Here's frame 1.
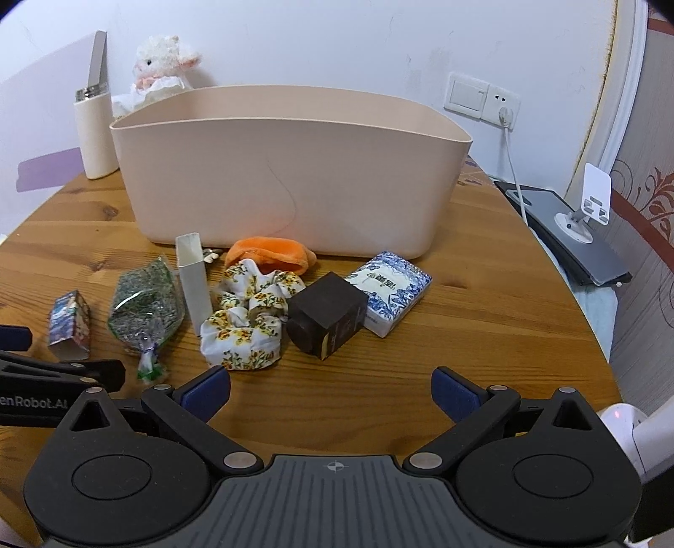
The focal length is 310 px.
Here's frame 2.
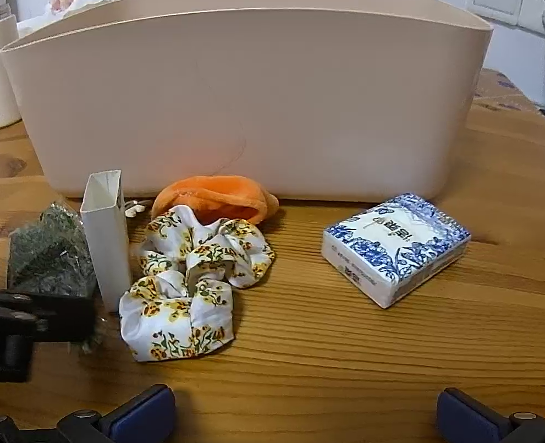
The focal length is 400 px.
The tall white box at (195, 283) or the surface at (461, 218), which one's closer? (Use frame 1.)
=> The tall white box at (195, 283).
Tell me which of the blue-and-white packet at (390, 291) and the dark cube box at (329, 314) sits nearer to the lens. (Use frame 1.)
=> The dark cube box.
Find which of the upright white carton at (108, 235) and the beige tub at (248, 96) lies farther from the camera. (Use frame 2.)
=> The beige tub.
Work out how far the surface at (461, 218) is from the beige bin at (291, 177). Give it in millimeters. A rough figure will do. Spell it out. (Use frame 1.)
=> Two hundred forty millimetres.
